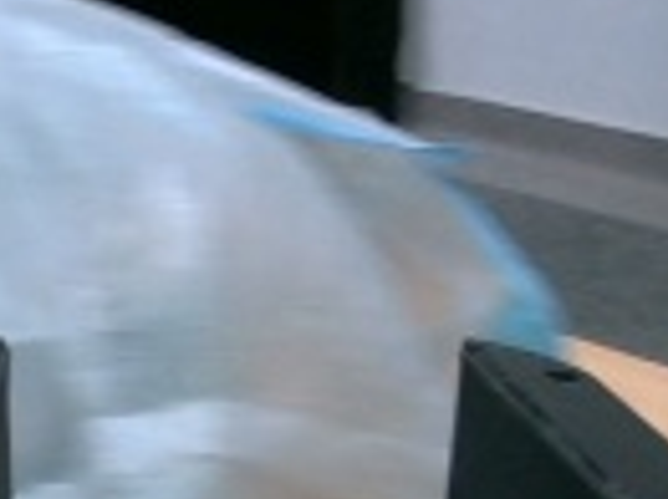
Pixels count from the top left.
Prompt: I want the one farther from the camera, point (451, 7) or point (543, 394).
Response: point (451, 7)

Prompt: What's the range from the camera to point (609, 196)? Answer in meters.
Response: 1.84 m

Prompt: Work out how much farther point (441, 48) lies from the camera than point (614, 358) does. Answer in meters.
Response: 1.47 m

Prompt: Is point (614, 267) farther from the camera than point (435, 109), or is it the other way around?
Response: point (435, 109)

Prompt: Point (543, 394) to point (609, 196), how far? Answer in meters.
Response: 1.79 m

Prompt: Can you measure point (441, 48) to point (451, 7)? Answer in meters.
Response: 0.08 m

